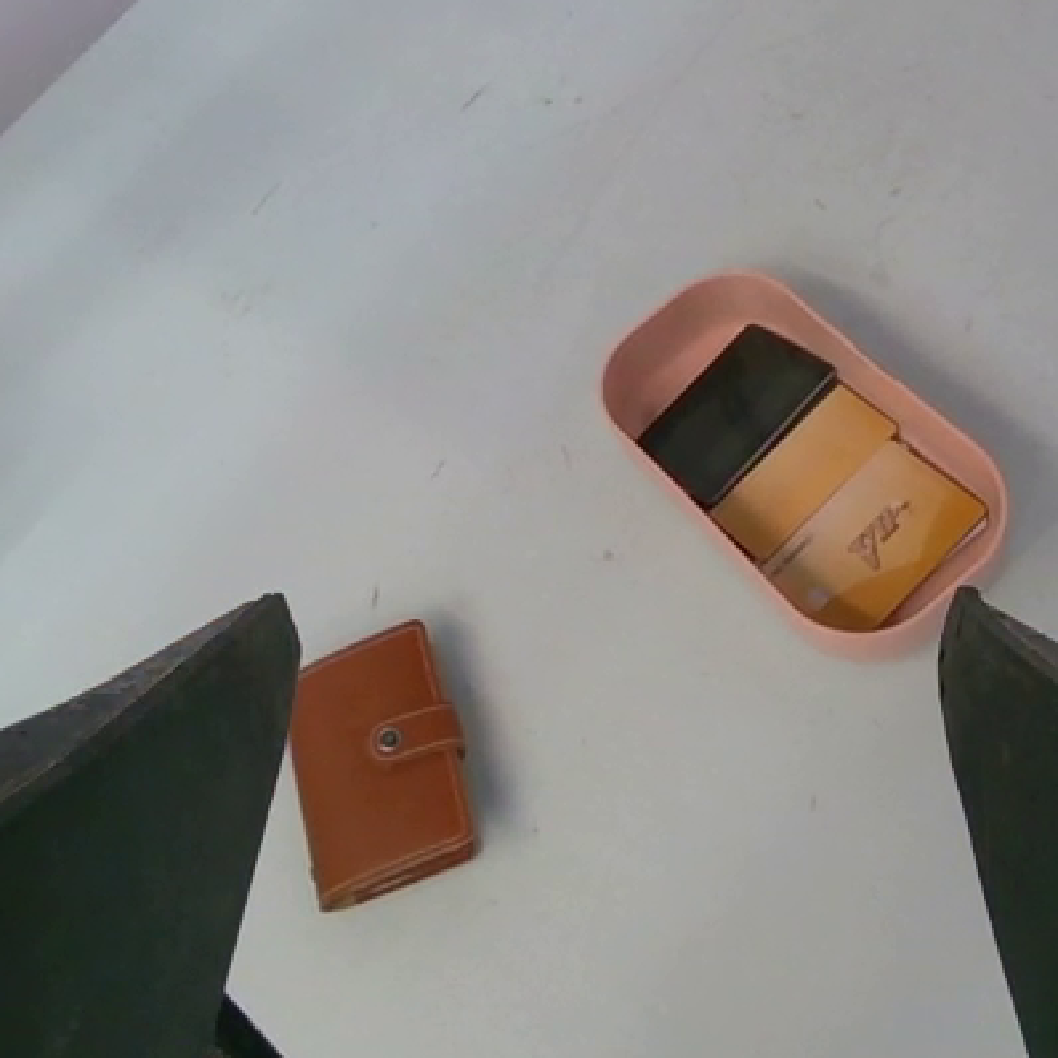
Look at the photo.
Question: Is the width of the wallet above 130 millimetres?
a) No b) Yes
Answer: a)

Question: How long is it, the wallet?
a) 201 millimetres b) 107 millimetres
Answer: b)

Question: Tell me the distance from the camera to the wallet.
a) 482 millimetres b) 765 millimetres
Answer: a)

Question: how far away is the pink tray from the camera in this shot
a) 350 millimetres b) 543 millimetres
Answer: b)

